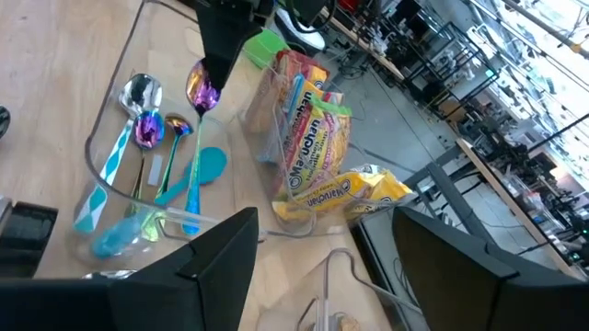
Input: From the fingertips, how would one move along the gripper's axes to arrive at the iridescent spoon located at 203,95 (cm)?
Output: left by 10.5, up by 1.8, forward by 21.2
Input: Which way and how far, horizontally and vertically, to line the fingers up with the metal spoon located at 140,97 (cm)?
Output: left by 18.3, up by 1.4
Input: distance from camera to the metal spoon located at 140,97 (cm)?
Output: 32.5
